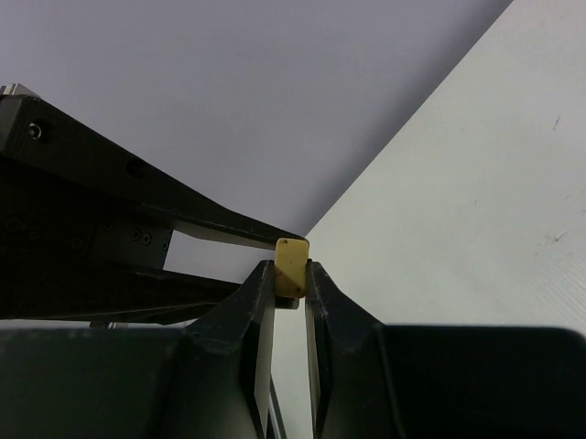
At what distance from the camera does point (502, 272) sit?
366 millimetres

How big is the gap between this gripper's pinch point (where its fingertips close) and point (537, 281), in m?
0.305

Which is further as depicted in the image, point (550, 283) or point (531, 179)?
point (531, 179)

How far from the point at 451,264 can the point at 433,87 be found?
318 millimetres

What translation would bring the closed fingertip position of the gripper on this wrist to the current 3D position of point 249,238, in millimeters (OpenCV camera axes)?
(-17, -12, 8)

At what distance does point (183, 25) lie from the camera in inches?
17.09

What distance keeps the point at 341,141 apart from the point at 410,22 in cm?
19.5

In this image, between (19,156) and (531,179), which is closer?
(19,156)

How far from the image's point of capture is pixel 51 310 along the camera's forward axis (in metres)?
0.118

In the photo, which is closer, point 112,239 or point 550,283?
point 112,239

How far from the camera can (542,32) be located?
44.0cm

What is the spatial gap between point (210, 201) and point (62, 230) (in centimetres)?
5.6

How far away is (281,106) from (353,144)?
14.7 cm

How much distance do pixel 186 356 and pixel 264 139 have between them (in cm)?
53.3

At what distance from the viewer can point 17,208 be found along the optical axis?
12.0 centimetres

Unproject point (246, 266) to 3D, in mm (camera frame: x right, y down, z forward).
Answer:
(-83, 94, 698)

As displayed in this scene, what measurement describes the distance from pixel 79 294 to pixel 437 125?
50.5cm

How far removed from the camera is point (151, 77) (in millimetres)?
459

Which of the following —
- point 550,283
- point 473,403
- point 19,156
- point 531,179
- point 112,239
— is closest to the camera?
point 473,403

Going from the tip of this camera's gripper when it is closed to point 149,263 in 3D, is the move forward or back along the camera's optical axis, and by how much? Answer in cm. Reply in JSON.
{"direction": "forward", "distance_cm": 3.2}

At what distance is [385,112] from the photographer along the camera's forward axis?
584 millimetres

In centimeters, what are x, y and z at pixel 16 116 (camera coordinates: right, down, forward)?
(-8.5, -3.1, 11.1)

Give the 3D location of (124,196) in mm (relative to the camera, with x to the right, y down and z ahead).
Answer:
(-62, -8, 135)

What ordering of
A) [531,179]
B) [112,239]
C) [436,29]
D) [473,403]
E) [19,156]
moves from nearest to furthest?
[473,403] < [19,156] < [112,239] < [531,179] < [436,29]

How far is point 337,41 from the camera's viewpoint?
0.497 metres

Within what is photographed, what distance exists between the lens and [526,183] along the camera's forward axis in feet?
1.257

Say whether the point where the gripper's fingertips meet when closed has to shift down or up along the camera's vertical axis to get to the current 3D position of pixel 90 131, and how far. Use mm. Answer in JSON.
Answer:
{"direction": "up", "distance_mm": 52}
